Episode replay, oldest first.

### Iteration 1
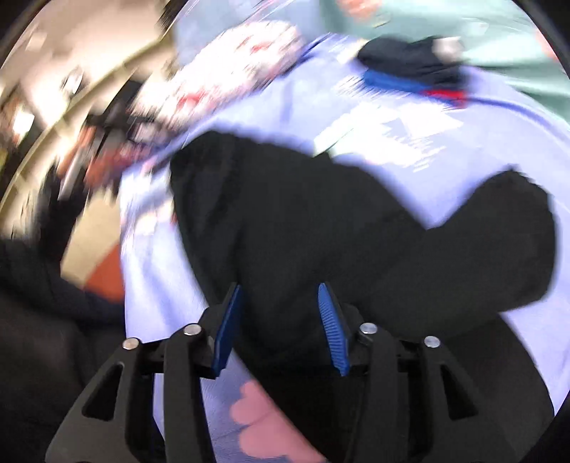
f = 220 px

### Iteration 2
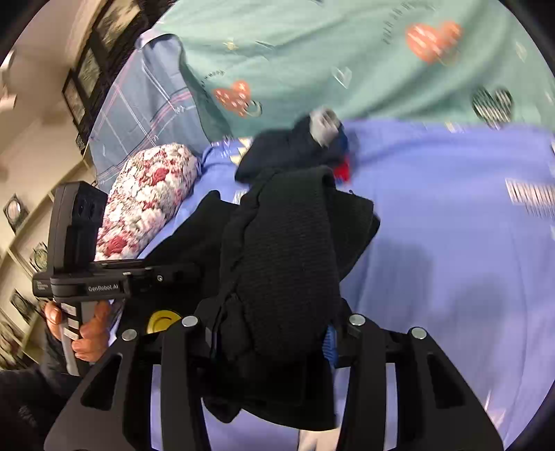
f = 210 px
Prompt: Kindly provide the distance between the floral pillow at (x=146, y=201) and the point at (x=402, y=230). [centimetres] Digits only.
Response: 69.4

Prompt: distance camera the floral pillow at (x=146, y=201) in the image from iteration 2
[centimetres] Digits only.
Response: 59.7

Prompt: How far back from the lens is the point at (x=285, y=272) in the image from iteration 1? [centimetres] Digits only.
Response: 19.1

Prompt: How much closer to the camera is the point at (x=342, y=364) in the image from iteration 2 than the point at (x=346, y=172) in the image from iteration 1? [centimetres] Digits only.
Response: 17.8

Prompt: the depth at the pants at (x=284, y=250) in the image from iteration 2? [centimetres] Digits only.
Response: 9.4

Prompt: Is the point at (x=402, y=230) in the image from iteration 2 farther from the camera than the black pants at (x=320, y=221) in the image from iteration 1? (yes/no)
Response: yes

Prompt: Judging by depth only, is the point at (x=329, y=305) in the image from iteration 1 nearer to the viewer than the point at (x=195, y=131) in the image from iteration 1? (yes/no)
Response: yes

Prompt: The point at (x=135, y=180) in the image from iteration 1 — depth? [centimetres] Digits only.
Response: 43.1

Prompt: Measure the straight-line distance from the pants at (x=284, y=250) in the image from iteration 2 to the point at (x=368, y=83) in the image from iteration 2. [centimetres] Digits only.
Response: 52.5

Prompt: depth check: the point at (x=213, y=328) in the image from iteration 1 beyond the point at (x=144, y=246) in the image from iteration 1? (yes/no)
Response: no

